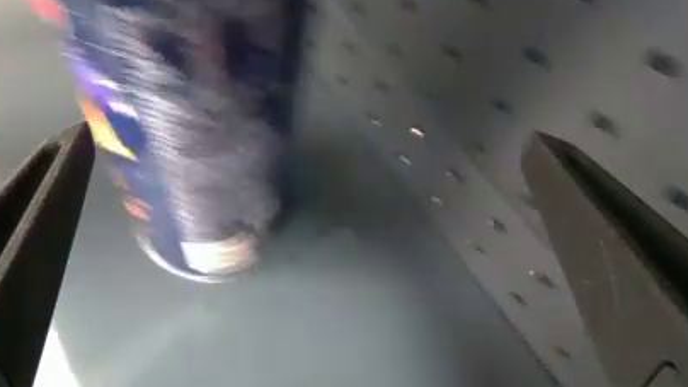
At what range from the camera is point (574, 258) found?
10.7 centimetres

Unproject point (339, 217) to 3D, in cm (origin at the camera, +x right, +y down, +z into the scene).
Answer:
(-0.3, 1.1, 27.7)

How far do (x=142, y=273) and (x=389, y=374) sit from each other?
0.119 metres

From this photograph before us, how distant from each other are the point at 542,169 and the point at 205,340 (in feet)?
0.584

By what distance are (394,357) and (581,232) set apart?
0.163 m

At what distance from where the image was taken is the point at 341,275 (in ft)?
0.869

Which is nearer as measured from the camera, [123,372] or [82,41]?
[82,41]

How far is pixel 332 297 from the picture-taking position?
0.854ft

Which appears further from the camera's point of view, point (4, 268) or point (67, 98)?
point (67, 98)

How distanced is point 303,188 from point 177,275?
0.244 feet

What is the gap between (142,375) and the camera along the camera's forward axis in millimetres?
237

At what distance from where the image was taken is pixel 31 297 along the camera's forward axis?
0.085 metres

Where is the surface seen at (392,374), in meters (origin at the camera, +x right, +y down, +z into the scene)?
(0.020, 0.077, 0.249)

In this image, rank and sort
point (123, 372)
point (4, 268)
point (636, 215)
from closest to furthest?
point (4, 268) → point (636, 215) → point (123, 372)

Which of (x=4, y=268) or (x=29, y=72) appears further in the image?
(x=29, y=72)

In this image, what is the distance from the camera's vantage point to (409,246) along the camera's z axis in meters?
0.274

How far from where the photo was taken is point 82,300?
9.61 inches

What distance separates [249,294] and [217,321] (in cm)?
1.9

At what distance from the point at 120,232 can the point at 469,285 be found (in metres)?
0.165

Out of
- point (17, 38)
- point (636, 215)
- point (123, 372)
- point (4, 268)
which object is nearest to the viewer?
point (4, 268)

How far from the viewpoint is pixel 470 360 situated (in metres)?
0.255

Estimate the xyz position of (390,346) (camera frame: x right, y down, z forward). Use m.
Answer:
(0.019, 0.067, 0.254)

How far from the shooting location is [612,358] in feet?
0.317
